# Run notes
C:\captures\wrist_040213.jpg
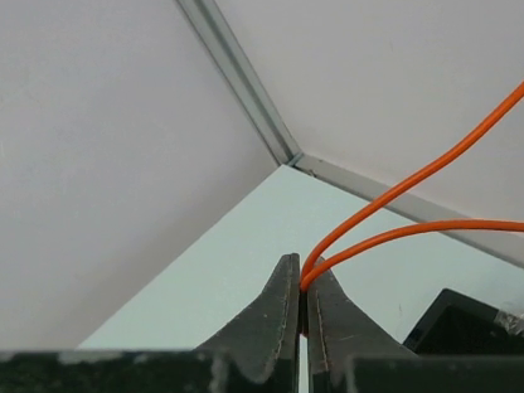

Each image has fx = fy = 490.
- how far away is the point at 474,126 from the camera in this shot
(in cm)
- 34.2 cm
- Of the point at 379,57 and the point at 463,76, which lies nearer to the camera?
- the point at 463,76
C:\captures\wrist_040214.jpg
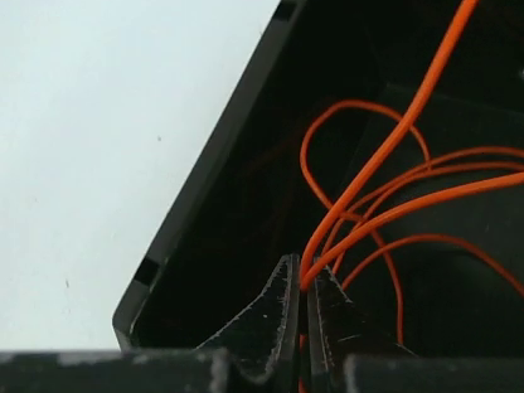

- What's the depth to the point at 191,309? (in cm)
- 15.6 cm
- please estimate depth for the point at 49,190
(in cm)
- 29.7 cm
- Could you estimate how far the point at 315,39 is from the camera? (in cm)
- 16.6 cm
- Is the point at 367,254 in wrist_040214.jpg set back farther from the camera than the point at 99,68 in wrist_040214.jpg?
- no
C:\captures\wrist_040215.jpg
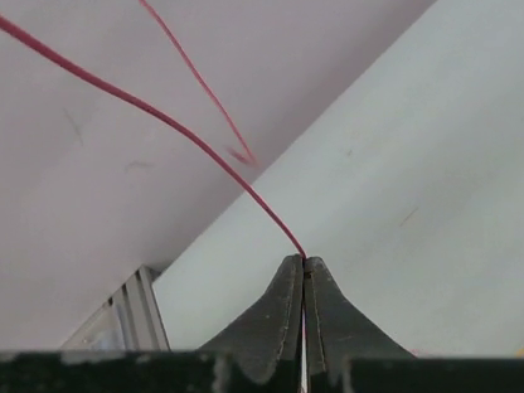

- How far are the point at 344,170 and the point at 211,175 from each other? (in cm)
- 21.7 cm
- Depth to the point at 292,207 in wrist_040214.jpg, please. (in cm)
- 18.5 cm
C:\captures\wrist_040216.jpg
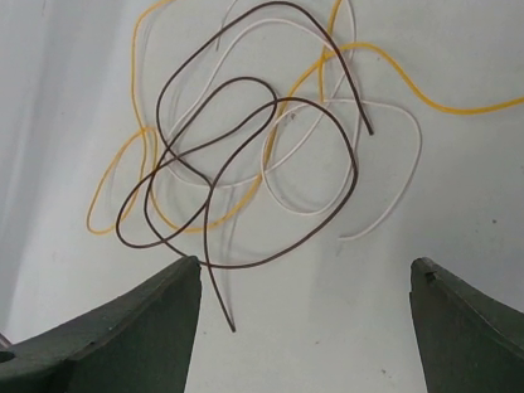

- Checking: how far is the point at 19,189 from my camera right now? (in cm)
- 48.7 cm
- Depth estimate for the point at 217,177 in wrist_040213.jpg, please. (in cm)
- 63.4 cm
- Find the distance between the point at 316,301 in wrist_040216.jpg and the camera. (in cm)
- 26.0 cm
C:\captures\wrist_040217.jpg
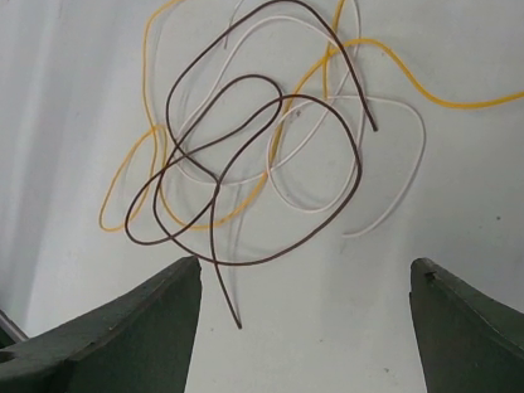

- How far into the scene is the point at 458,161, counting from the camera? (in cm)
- 21.6 cm
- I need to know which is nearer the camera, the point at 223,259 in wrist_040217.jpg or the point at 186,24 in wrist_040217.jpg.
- the point at 223,259 in wrist_040217.jpg
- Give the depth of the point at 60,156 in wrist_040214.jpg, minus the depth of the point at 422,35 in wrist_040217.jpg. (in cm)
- 7.0 cm
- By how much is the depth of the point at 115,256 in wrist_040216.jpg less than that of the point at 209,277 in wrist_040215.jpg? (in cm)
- 25.9 cm
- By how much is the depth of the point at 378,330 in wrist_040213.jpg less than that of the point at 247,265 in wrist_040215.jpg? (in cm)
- 51.7 cm
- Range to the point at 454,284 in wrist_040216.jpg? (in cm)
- 11.2 cm
